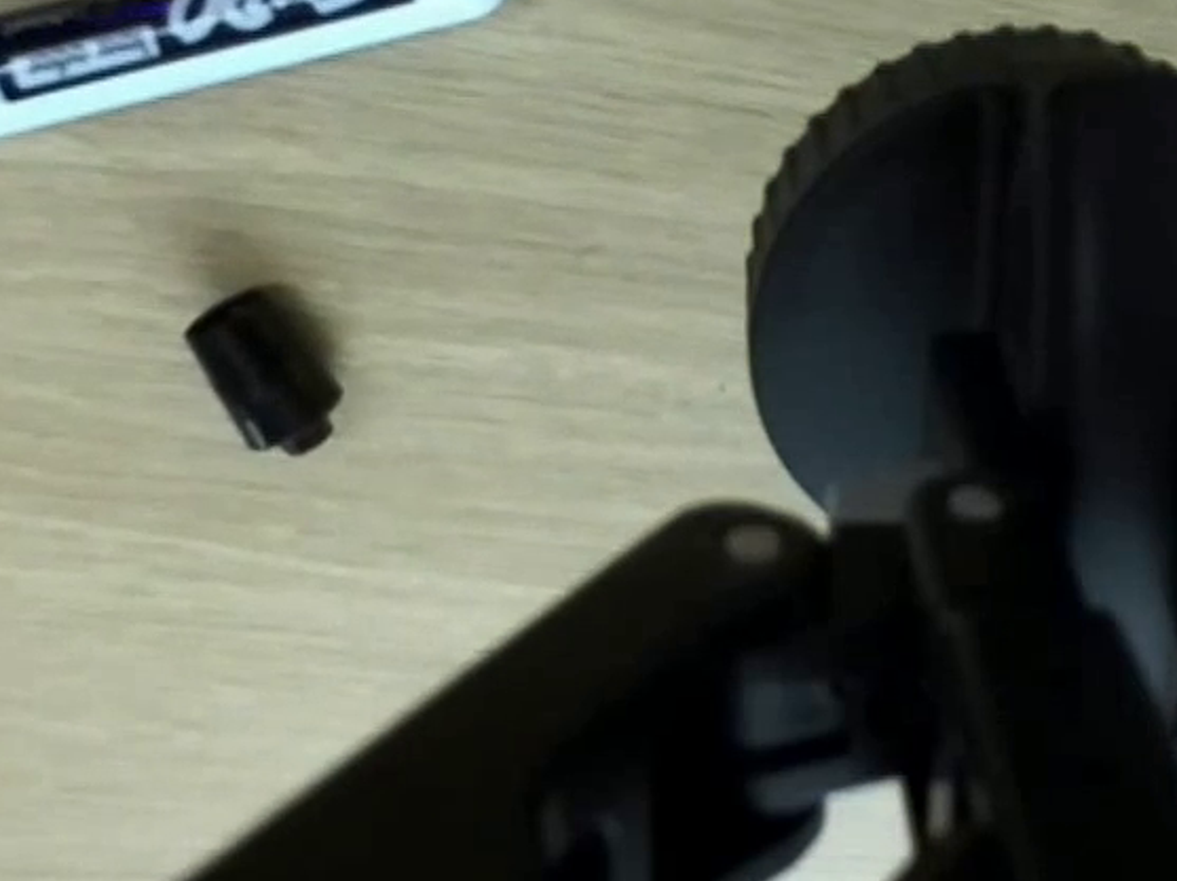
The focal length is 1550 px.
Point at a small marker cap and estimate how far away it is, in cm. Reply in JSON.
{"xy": [265, 368], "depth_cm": 26.7}
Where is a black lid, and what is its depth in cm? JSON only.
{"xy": [861, 286], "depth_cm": 16.8}
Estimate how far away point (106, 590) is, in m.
0.30
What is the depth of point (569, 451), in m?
0.30
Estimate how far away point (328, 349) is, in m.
0.28
